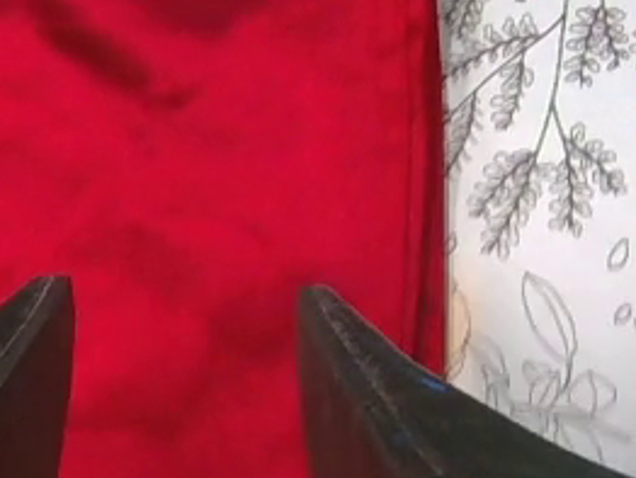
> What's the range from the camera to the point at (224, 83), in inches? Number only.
9.7
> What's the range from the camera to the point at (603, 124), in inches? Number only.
8.9
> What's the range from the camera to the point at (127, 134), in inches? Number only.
10.0
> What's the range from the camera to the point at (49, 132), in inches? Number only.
10.2
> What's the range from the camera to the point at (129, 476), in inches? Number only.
9.6
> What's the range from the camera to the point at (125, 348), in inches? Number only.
9.8
